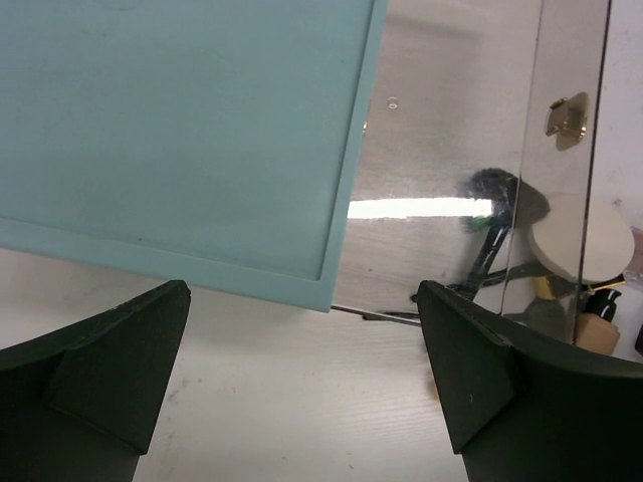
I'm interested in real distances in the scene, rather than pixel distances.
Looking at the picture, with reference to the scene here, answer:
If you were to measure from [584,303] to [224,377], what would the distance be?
0.341 meters

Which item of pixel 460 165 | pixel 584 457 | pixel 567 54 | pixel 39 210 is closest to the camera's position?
pixel 584 457

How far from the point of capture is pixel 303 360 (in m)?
0.355

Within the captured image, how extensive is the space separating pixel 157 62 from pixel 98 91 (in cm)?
3.5

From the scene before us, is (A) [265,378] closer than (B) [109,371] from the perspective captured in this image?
No

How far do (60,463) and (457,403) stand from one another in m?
0.095

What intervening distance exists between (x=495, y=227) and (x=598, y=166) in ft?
0.456

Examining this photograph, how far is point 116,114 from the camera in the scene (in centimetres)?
21.1

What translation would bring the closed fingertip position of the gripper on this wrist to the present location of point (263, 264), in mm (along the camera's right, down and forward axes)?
(-25, -7, 55)

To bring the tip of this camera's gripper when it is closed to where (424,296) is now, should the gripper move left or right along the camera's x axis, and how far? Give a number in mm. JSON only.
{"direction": "right", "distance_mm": 42}

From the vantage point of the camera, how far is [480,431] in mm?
93

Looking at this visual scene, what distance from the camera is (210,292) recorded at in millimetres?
358

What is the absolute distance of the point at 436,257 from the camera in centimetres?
37.6

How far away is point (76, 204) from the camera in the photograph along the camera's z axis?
0.664 ft

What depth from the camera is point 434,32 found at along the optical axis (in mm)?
408

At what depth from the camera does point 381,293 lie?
36.8 cm

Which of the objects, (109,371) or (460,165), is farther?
(460,165)

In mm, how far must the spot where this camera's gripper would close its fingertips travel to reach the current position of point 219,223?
80

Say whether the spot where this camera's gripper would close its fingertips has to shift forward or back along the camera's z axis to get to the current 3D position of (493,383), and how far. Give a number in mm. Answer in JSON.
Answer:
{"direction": "back", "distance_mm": 63}

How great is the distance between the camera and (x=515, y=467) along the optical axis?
80mm

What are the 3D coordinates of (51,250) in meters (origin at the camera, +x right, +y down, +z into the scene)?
(-0.137, 0.002, 0.196)

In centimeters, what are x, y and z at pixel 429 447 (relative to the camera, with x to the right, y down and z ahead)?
(9.5, 18.1, 35.2)

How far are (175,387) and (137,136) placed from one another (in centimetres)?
23.0

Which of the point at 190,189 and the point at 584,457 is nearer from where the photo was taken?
the point at 584,457

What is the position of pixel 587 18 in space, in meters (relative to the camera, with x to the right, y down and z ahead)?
(0.180, -0.156, 0.266)

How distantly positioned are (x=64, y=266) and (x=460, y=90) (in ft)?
1.373

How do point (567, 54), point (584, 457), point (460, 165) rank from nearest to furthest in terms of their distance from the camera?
point (584, 457) < point (567, 54) < point (460, 165)
